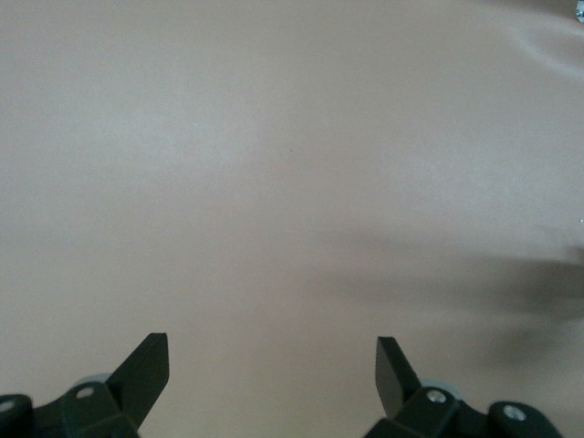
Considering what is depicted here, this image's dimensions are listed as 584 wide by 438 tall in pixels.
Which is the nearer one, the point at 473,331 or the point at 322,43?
the point at 322,43

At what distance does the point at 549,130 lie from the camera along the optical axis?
625 millimetres

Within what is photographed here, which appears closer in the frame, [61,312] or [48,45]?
[48,45]

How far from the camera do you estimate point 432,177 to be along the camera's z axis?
2.052 feet

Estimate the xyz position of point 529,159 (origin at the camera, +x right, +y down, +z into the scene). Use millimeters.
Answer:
(422, -114, 629)

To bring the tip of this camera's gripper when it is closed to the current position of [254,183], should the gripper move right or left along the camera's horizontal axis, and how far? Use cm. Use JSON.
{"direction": "left", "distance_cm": 6.0}

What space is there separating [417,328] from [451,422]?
0.61 m

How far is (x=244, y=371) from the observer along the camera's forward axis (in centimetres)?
64.9

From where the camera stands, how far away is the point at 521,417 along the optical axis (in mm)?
93

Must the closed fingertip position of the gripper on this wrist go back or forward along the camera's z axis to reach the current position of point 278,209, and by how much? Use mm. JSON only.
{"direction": "forward", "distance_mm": 455}

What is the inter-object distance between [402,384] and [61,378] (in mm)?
729

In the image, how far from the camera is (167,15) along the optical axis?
577mm

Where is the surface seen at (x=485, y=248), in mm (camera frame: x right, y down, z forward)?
(350, 47, 644)

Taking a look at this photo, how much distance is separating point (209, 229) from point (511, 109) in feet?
1.88

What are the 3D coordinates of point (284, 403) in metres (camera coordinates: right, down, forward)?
(-0.020, 0.339, 0.659)

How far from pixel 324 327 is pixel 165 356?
1.730 ft

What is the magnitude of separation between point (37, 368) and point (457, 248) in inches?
31.04

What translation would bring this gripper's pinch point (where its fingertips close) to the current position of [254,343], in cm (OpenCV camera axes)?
(-6.4, 15.8, 47.9)

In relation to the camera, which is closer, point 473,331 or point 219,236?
point 219,236

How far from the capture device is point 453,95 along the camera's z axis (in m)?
0.61

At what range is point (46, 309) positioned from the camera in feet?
2.04

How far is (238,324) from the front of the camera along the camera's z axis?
2.095ft

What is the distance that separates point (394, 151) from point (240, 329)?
1.376 feet

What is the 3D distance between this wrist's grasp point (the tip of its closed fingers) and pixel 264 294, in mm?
477

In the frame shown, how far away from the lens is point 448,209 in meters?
0.63
